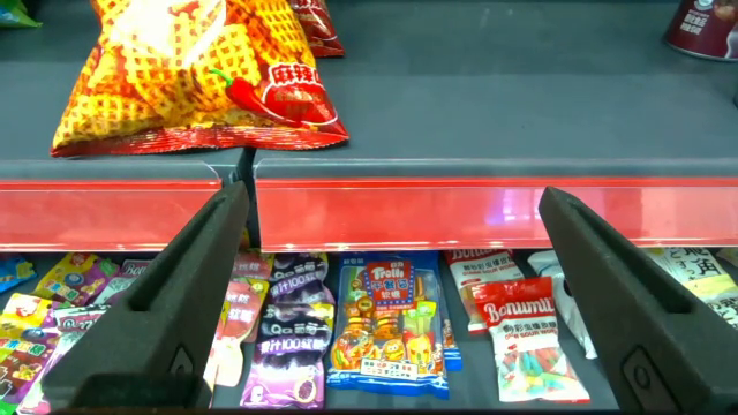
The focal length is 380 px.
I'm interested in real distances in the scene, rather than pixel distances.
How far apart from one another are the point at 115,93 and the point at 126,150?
0.036 meters

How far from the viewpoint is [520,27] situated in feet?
1.205

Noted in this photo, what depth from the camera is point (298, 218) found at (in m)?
0.257

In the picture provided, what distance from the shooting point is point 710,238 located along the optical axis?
0.261m

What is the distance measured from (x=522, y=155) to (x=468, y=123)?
44 mm

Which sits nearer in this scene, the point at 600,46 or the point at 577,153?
the point at 577,153

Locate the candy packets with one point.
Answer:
(386, 329)

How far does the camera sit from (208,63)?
0.736 ft

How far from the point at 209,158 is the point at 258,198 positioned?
1.61 inches

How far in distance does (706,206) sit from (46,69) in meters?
0.521

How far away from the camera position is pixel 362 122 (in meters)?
0.263

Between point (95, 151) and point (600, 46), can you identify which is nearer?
point (95, 151)

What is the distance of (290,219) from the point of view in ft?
0.844

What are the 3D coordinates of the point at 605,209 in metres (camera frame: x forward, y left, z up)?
(0.248, -0.158, 0.002)

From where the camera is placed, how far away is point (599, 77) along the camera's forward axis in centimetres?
30.0

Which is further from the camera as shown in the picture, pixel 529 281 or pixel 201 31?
pixel 529 281

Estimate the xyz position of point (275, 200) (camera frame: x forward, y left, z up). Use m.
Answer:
(0.248, 0.062, 0.008)

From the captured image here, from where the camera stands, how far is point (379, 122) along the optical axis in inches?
10.34
